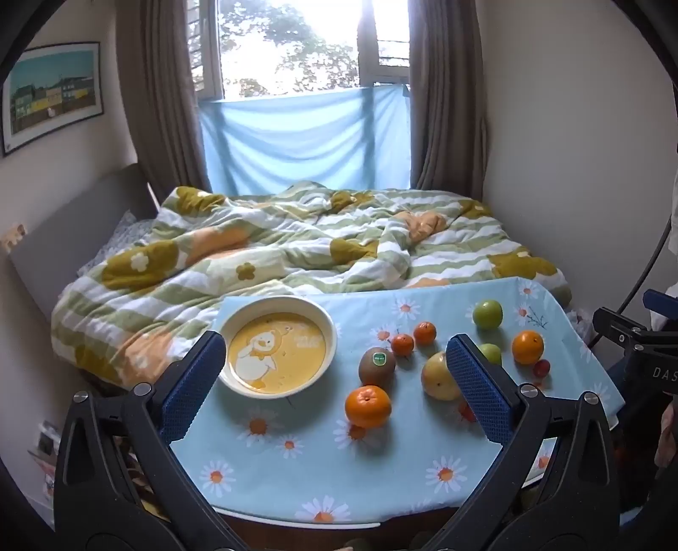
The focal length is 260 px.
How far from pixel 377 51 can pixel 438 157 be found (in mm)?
753

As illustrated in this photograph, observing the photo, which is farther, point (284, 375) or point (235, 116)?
point (235, 116)

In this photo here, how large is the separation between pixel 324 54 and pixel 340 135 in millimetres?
547

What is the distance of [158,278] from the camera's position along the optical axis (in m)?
0.802

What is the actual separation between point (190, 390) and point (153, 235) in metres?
1.155

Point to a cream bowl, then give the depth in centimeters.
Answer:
(237,314), 42.9 centimeters

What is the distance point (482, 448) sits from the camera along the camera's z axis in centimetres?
23.2

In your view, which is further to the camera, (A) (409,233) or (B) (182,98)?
(B) (182,98)

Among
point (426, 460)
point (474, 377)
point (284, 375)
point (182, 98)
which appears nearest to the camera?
point (474, 377)

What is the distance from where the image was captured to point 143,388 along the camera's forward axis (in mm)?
60

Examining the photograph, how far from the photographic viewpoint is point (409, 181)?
5.438ft

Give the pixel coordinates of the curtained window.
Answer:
[305,51]

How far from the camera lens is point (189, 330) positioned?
0.664m

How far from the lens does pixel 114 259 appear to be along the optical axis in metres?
0.716

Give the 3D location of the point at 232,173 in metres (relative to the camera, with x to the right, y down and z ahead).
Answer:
(-0.690, -0.562, 1.560)

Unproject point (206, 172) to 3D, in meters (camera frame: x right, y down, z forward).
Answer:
(-0.808, -0.534, 1.406)

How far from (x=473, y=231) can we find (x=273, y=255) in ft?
2.630

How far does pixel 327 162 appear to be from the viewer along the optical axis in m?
1.560

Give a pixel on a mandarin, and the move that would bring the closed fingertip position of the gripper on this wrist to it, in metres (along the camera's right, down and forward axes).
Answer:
[367,406], offset (0.036, 0.140, 0.142)

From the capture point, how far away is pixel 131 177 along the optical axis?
1.171 metres

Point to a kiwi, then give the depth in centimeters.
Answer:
(377, 365), 33.2 centimeters
